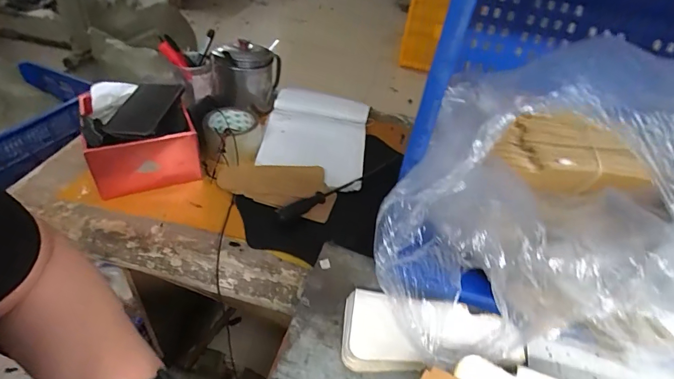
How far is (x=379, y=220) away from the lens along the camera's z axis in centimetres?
33.4

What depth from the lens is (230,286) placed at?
1.852 feet

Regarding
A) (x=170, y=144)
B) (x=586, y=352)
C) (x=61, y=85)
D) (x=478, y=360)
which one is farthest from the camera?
(x=61, y=85)

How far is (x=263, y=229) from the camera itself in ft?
2.066

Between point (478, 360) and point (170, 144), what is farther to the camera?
point (170, 144)

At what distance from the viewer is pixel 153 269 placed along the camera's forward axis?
1.902ft

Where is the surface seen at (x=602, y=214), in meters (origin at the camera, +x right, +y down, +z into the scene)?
(0.268, 0.025, 0.400)

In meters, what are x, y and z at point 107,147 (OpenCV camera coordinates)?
(-0.332, -0.060, 0.572)

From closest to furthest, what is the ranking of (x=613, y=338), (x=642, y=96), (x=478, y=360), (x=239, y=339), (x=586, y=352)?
1. (x=642, y=96)
2. (x=478, y=360)
3. (x=613, y=338)
4. (x=586, y=352)
5. (x=239, y=339)

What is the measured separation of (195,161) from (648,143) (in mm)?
589

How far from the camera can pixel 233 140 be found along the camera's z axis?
0.672 meters

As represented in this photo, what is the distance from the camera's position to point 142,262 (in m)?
0.577

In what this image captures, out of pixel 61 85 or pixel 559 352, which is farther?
pixel 61 85

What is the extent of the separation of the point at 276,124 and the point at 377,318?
50.2 centimetres

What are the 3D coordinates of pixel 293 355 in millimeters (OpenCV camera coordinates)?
(-45, 171, 407)

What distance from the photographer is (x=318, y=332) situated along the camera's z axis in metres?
0.425

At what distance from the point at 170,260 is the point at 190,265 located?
0.099ft

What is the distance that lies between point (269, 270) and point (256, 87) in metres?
0.432

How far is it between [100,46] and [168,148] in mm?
1739

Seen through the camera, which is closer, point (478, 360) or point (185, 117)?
point (478, 360)

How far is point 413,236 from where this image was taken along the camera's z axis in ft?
1.102

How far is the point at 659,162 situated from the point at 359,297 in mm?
291

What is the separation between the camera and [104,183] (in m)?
0.617
